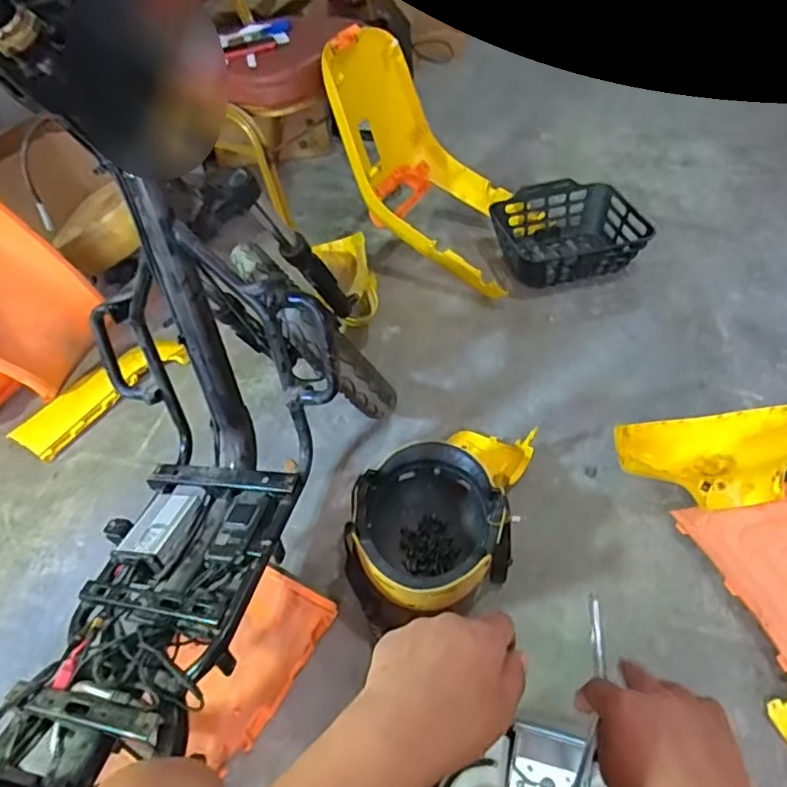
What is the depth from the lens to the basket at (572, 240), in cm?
140.4
